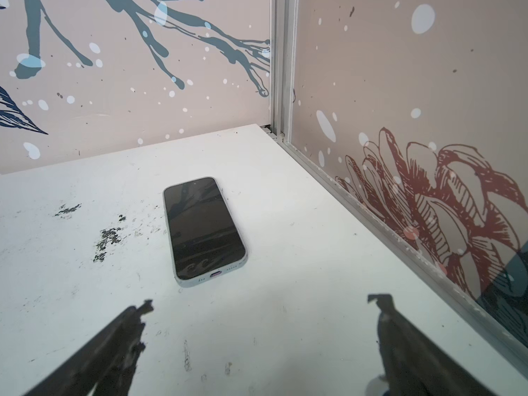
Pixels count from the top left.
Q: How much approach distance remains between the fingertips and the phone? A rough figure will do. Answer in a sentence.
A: The gripper's remaining advance to be level with the phone is 13 cm.
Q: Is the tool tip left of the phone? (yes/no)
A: no
